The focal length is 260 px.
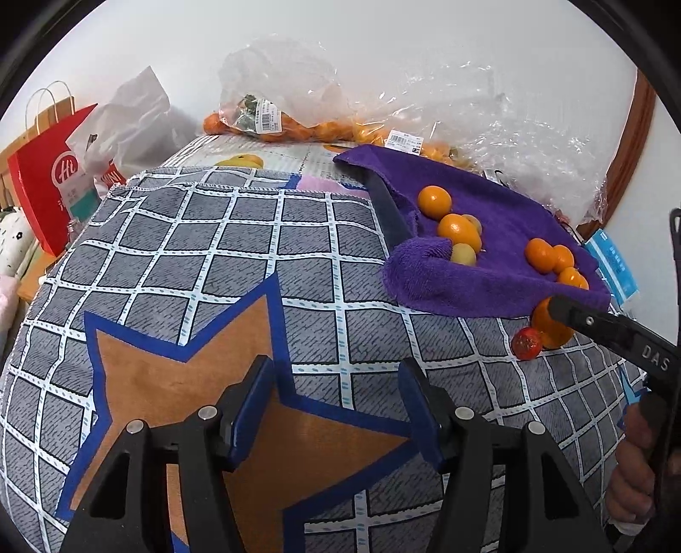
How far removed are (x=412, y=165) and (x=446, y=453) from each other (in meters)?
0.300

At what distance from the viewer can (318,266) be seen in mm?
167

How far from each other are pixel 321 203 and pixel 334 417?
176 mm

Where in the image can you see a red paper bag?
[47,179]

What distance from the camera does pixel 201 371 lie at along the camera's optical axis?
10.8cm

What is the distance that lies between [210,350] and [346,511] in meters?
0.097

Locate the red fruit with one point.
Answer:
(527, 343)

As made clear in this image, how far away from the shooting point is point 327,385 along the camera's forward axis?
119 millimetres

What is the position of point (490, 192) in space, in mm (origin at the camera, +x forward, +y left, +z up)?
(308, -224, 148)

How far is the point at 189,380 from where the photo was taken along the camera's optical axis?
0.104 metres

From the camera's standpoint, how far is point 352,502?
0.082m

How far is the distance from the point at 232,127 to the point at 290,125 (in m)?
0.083

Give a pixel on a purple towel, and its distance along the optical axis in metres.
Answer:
[502,221], 0.287 metres

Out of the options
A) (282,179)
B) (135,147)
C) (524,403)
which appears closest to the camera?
(524,403)

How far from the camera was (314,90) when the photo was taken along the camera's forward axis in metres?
0.254

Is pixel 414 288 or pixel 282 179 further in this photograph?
pixel 282 179

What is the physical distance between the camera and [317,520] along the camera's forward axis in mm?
75

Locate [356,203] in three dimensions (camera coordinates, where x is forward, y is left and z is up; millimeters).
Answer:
(226, -18, 83)

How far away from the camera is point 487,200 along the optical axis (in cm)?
31.1
